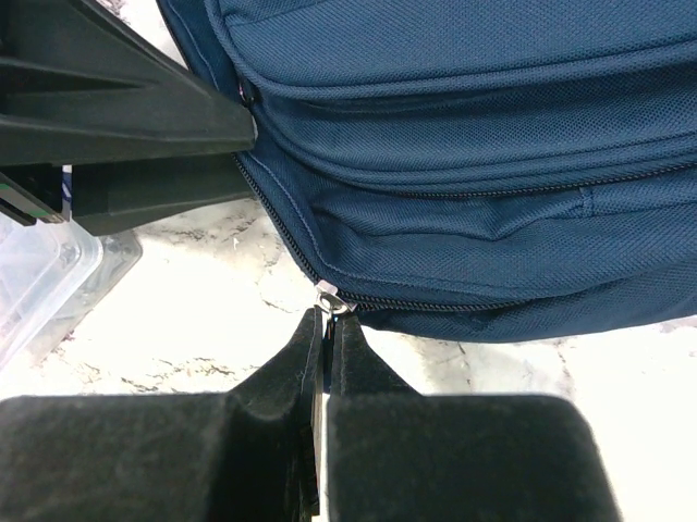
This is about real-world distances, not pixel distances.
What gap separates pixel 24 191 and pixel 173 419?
6.18 inches

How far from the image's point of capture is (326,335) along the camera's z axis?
0.121 metres

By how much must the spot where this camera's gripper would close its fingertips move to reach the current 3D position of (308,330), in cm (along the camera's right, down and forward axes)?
(-0.6, -0.1, -2.7)

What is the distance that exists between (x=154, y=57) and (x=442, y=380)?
0.172 metres

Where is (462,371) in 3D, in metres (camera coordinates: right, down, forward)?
(0.050, 0.049, 0.194)

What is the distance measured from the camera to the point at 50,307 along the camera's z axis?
0.240 meters

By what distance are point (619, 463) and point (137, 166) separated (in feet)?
0.753

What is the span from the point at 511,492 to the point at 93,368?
31.4 centimetres

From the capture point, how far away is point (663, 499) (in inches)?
6.55

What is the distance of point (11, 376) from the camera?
1.020 ft

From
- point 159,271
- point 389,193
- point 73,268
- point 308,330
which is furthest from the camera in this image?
point 159,271

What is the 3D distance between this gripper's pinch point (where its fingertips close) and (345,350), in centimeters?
4.6

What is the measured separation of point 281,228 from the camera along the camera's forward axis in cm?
15.6

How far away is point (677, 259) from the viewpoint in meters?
0.128

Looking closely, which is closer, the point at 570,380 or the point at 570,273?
the point at 570,273

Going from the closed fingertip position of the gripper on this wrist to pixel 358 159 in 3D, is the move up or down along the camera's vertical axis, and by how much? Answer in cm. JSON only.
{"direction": "up", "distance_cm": 5.6}

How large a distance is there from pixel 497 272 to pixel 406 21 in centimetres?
8.4

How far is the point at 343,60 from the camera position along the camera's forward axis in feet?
0.441

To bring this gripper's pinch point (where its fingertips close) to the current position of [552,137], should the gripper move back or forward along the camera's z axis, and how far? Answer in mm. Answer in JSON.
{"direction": "back", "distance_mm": 21}

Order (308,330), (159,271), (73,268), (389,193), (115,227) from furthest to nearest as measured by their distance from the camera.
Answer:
1. (159,271)
2. (73,268)
3. (115,227)
4. (389,193)
5. (308,330)

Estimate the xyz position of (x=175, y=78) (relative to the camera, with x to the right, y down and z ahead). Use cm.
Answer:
(-5.8, -6.1, 13.9)

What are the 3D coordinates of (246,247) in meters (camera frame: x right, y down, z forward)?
(-0.058, -0.009, 0.234)

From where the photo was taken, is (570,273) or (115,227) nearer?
(570,273)

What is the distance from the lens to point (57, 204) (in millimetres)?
165

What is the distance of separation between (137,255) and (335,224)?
6.14 inches

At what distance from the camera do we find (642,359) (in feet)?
0.551

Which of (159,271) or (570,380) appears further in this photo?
(159,271)
